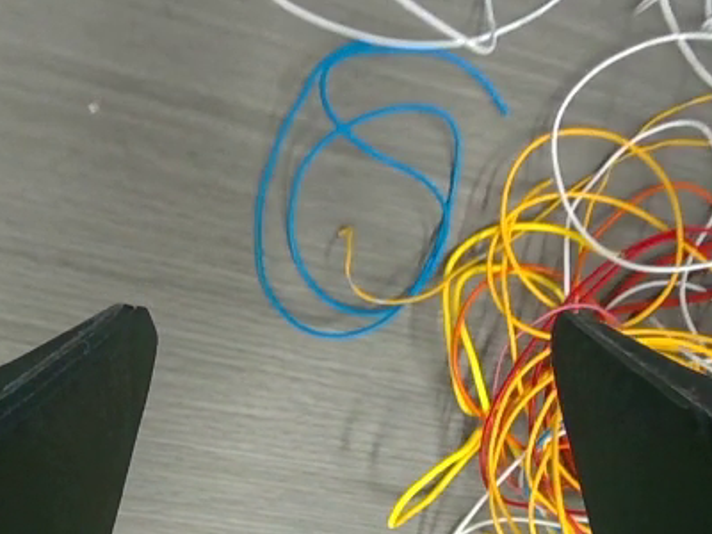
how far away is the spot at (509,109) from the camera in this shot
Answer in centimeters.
about 27.2 cm
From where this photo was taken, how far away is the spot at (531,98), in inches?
about 10.7 in
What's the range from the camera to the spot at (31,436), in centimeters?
about 9.7 cm
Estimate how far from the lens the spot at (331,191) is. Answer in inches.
about 10.4 in
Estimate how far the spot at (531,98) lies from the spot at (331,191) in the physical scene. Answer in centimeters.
about 8.8 cm
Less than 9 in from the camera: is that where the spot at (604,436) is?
yes
